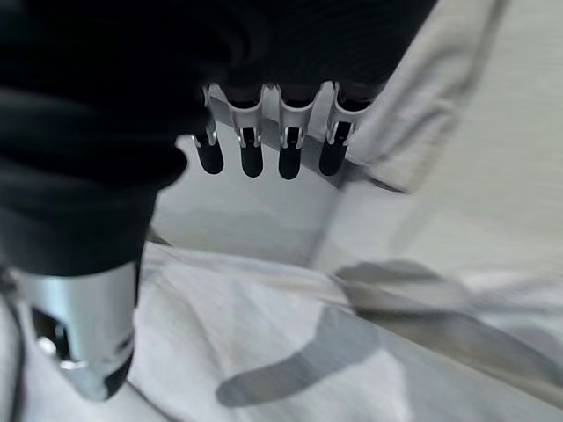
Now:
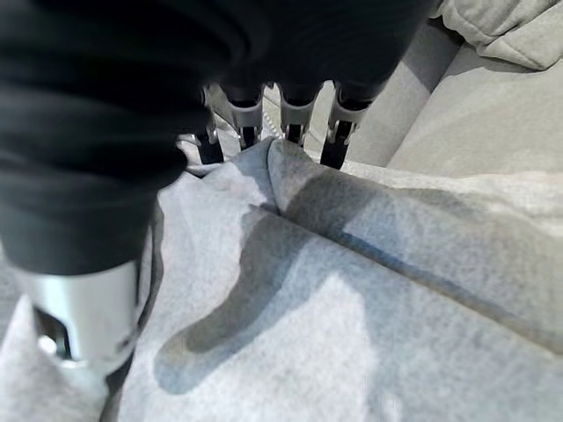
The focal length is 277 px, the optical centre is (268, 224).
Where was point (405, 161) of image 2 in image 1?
[323, 257]
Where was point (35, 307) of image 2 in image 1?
on the gripper
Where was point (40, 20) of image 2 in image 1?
on the gripper
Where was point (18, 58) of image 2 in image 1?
on the gripper
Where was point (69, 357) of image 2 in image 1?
on the gripper
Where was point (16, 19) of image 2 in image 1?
on the gripper
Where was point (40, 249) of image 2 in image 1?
on the gripper
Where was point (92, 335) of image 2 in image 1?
on the gripper
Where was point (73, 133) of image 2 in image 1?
on the gripper
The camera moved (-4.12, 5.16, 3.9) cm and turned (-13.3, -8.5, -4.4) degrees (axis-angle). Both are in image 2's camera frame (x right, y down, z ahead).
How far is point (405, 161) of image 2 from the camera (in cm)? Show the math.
Match in image 1: (323, 257)
Lens distortion: small
Without the rotation = (323, 257) rotated by (13.3, 8.5, 4.4) degrees = (367, 198)
Parallax in x = 367 - 405 = -38 px
Pixels from centre = 367 - 268 = 99 px
Depth = (focal length * move right - pixels from centre * move ahead) / parallax = (277 * (-4.12) - 99 * 3.9) / (-38) = (-1141.24 - 386.1) / (-38) = -1527.34 / (-38) = 40.2 cm
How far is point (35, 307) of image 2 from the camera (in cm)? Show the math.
Match in image 1: it moves with the camera, so can't triangulate
Estimated depth: about 6.1 cm
